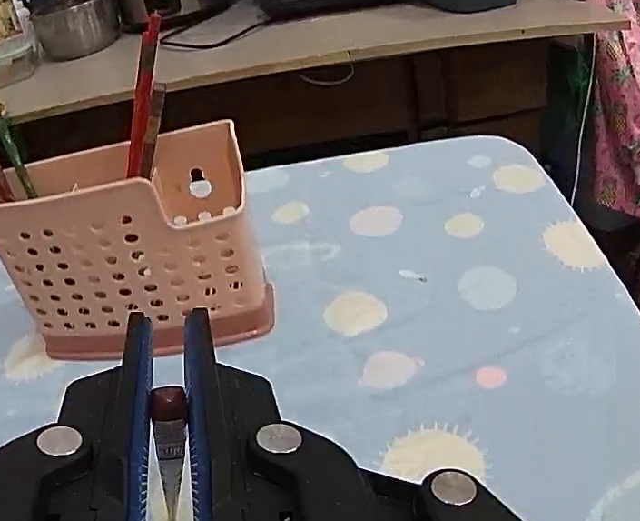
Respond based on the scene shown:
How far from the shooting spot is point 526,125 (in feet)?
3.317

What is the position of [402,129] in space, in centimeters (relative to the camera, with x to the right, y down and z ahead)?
(15.6, -23.1, 100.4)

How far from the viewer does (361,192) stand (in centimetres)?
54.2

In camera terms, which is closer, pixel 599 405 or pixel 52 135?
pixel 599 405

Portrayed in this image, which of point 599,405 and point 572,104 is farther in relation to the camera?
point 572,104

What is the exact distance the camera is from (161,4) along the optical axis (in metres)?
0.991

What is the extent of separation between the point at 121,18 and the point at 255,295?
3.002 ft

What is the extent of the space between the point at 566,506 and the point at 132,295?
0.312 metres

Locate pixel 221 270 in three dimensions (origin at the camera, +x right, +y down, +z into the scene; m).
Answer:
(-0.066, 0.007, 0.375)

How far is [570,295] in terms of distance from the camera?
394 millimetres

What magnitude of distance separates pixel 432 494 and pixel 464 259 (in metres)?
0.386

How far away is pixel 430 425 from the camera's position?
0.332 meters

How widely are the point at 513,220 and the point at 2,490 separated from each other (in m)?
0.468

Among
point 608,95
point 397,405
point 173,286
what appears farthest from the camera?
point 608,95

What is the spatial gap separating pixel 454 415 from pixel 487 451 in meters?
0.033

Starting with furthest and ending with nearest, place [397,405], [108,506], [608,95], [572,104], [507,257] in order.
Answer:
[572,104]
[608,95]
[507,257]
[397,405]
[108,506]

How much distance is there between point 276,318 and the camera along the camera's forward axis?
0.422m

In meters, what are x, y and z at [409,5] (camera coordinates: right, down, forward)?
(0.183, -0.447, 0.944)

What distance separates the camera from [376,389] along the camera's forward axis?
359 millimetres

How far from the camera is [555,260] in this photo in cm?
42.5

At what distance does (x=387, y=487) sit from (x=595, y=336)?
0.338 metres

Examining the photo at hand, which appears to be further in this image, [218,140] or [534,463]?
[218,140]

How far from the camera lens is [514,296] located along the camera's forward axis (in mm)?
403
